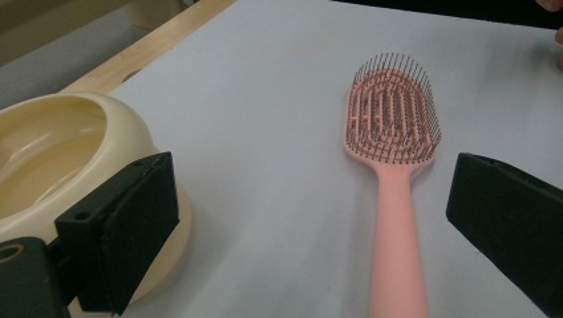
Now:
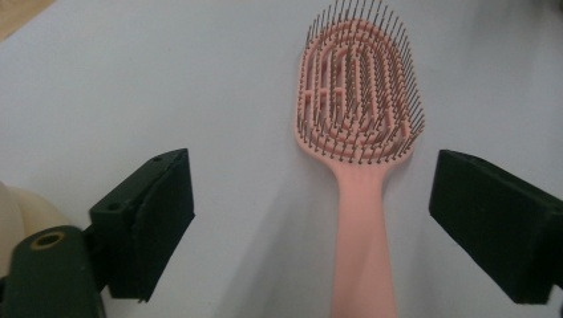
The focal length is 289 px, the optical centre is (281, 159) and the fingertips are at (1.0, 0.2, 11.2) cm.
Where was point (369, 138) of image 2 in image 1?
[400, 148]
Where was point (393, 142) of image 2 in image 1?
[418, 151]
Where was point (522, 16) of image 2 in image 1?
[524, 69]
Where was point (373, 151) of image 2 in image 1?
[403, 156]
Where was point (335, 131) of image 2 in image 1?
[374, 143]
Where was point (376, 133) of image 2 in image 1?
[405, 144]
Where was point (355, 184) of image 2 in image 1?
[390, 178]
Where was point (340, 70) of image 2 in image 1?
[378, 104]
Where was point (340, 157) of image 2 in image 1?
[379, 158]
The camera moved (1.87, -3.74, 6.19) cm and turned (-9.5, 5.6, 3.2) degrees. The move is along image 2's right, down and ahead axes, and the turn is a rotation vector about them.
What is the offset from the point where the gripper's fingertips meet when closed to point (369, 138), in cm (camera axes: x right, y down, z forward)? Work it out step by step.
Match in image 1: (400, 148)
Lens distortion: small
Without the rotation = (400, 148) rotated by (9.5, -5.6, -3.2) degrees = (368, 95)
Parallax in y = 95 − 138 = -43 px
Pixels from centre = 95 − 159 = -64 px
Depth = (focal length × move down − pixels from centre × move ahead) / parallax = (289 × (-3.74) − (-64) × 6.19) / (-43) = (-1080.86 − (-396.16)) / (-43) = -684.7 / (-43) = 15.9 cm
Right of the camera = (x − centre x) × depth / focal length = (369 − 281) × 15.9 / 289 = 4.8 cm
Down from the camera = (y − centre y) × depth / focal length = (138 − 159) × 15.9 / 289 = -1.2 cm
Offset = (right, down, depth) − fingertips = (4.8, -1.2, 15.9) − (1.0, 0.2, 11.2) = (3.8, -1.4, 4.7) cm
Would closing now pinch that exact spot? no
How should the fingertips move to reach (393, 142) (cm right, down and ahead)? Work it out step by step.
Match in image 1: (418, 151)
Lens distortion: small
Without the rotation = (418, 151) rotated by (9.5, -5.6, -3.2) degrees = (385, 97)
Parallax in y = 97 − 142 = -45 px
Pixels from centre = 97 − 159 = -62 px
Depth = (focal length × move down − pixels from centre × move ahead) / parallax = (289 × (-3.74) − (-62) × 6.19) / (-45) = (-1080.86 − (-383.78)) / (-45) = -697.08 / (-45) = 15.5 cm
Right of the camera = (x − centre x) × depth / focal length = (393 − 281) × 15.5 / 289 = 6.0 cm
Down from the camera = (y − centre y) × depth / focal length = (142 − 159) × 15.5 / 289 = -0.9 cm
Offset = (right, down, depth) − fingertips = (6.0, -0.9, 15.5) − (1.0, 0.2, 11.2) = (5.0, -1.1, 4.3) cm
Would closing now pinch that exact spot? no
